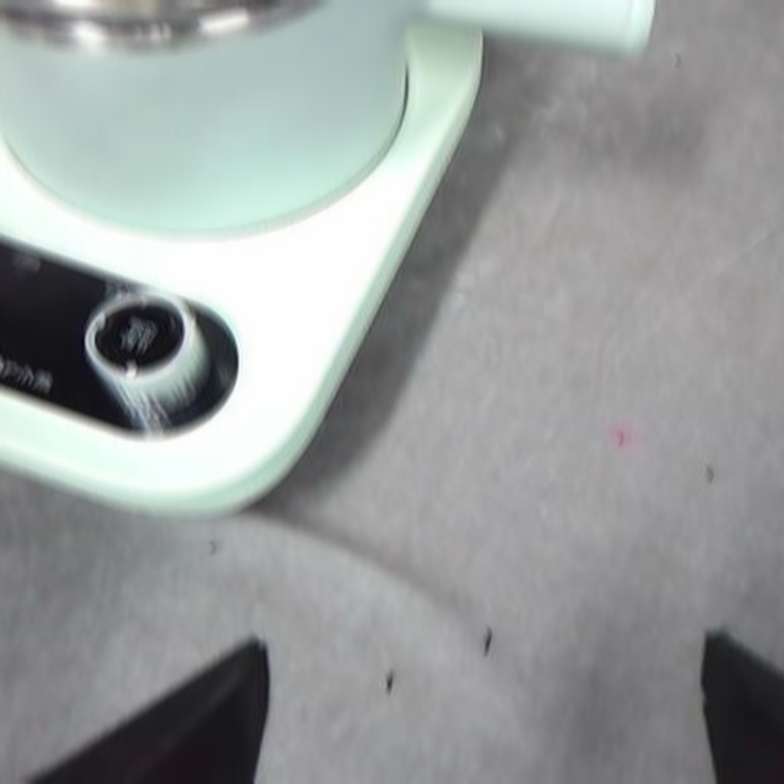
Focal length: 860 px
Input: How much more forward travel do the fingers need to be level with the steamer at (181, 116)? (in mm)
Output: 174 mm
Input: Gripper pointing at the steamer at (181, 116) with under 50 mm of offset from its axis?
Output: Nope
